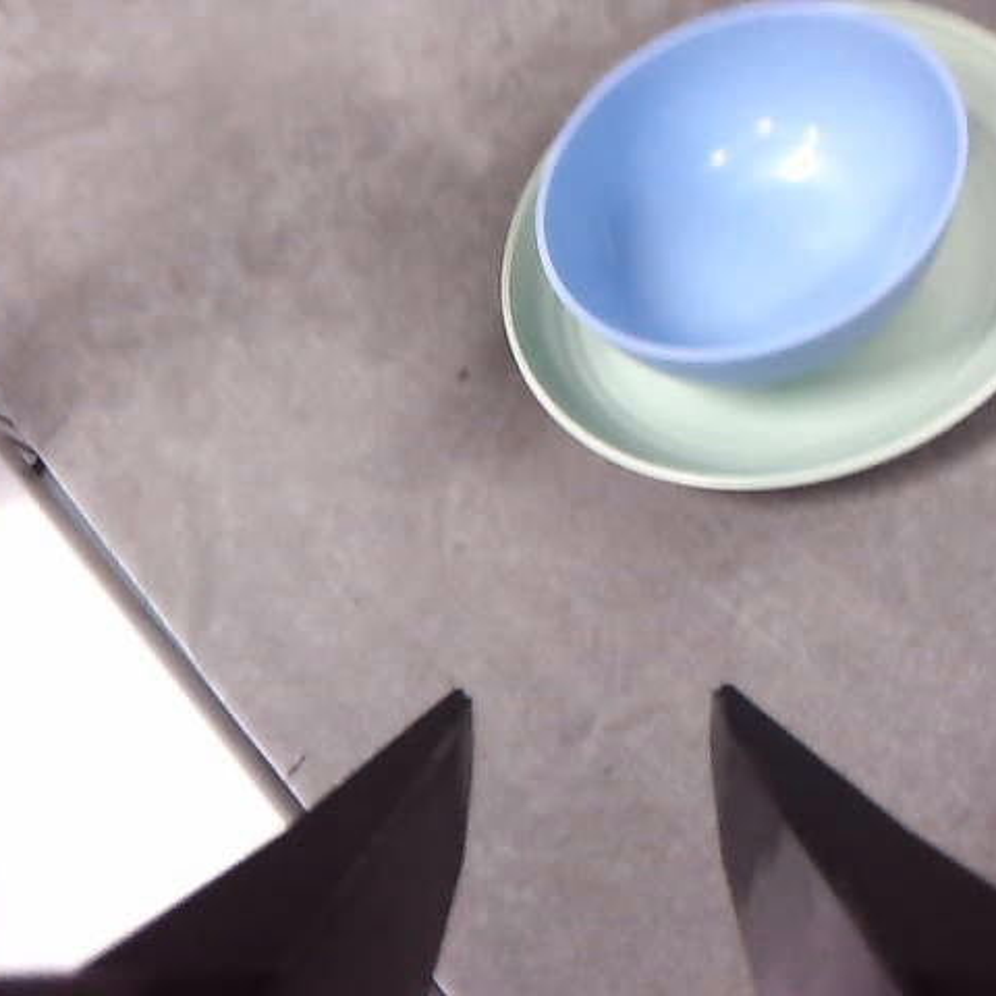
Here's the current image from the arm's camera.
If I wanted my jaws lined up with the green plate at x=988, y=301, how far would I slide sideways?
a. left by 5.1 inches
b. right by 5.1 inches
b
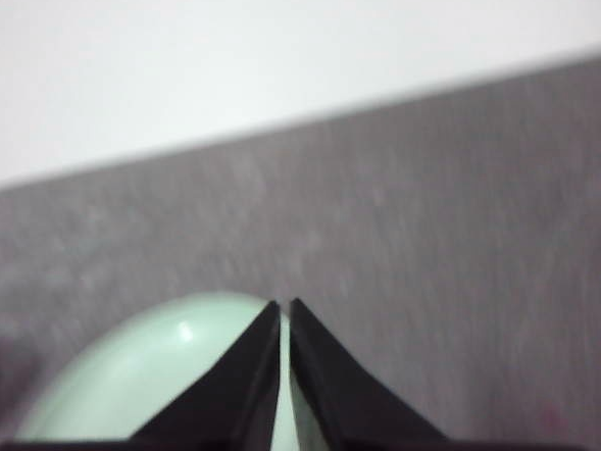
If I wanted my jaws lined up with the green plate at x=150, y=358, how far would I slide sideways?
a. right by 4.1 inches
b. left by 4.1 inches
b
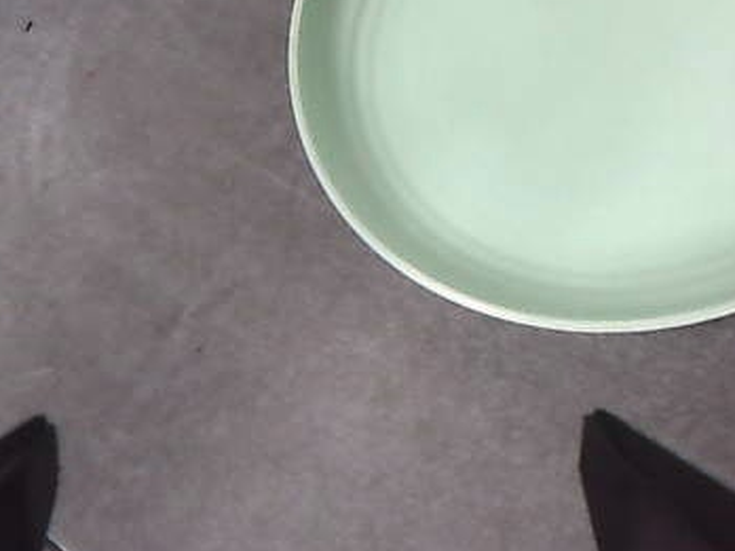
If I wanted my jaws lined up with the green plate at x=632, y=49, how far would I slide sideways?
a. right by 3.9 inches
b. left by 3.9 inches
a
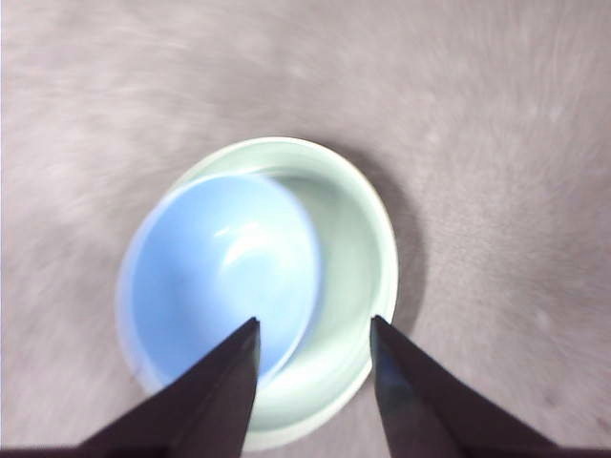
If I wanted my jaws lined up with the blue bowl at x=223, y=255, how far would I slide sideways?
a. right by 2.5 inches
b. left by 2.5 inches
b
